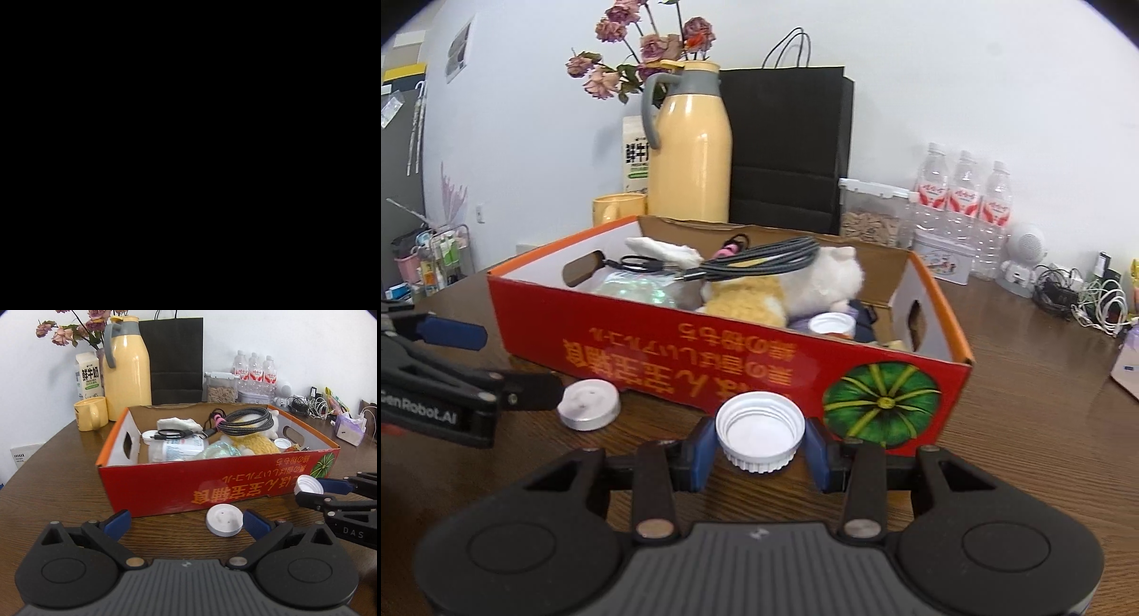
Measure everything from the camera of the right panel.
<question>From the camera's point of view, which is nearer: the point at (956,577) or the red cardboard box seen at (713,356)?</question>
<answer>point at (956,577)</answer>
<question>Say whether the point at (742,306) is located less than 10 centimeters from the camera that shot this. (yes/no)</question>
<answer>no</answer>
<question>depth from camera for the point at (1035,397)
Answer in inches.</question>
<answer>9.6</answer>
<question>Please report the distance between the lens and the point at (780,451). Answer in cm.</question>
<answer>13.2</answer>
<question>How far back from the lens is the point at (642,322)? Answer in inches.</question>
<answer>7.1</answer>
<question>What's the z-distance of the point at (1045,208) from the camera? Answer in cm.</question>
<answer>47.0</answer>
